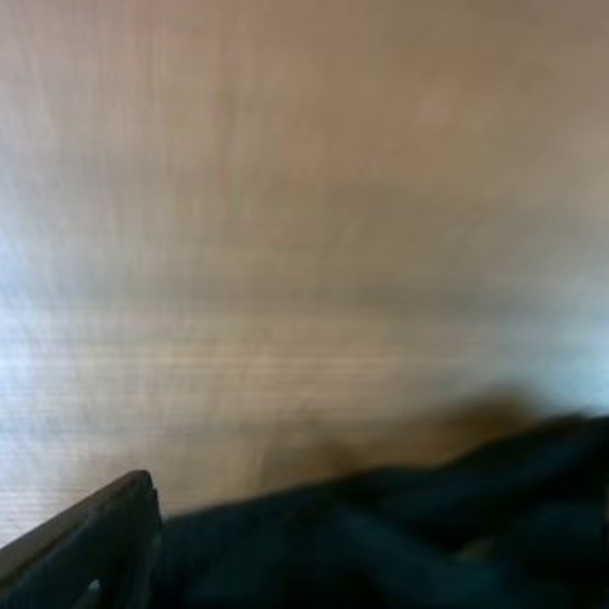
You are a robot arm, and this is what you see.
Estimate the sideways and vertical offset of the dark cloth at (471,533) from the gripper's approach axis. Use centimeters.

right: 3.2 cm, down: 9.5 cm

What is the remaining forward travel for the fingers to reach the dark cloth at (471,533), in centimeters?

approximately 7.6 cm

